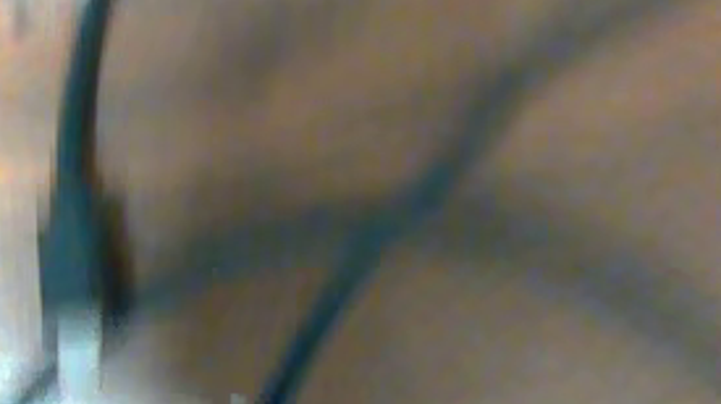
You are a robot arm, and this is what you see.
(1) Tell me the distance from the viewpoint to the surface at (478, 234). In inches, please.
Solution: 5.7 inches
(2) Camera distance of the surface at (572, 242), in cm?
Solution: 14.6 centimeters
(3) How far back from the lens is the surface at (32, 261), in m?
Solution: 0.134 meters
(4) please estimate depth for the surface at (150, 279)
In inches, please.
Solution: 5.4 inches
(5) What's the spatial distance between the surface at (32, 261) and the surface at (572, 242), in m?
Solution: 0.088 meters
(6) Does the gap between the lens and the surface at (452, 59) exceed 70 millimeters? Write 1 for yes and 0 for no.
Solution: 1
